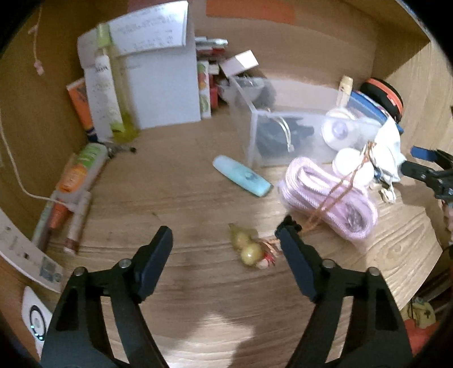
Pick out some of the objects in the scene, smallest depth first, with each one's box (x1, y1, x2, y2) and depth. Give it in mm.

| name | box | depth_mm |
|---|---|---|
| small gourd ornament | [229, 224, 281, 269] | 122 |
| clear plastic box | [222, 77, 381, 168] | 160 |
| pink rope bundle | [280, 157, 378, 241] | 167 |
| white tape roll | [321, 108, 360, 151] | 176 |
| light blue tube | [213, 155, 272, 197] | 186 |
| white paper sheet | [123, 22, 201, 129] | 244 |
| yellow glass bottle | [95, 23, 138, 144] | 246 |
| small white box | [220, 50, 259, 78] | 278 |

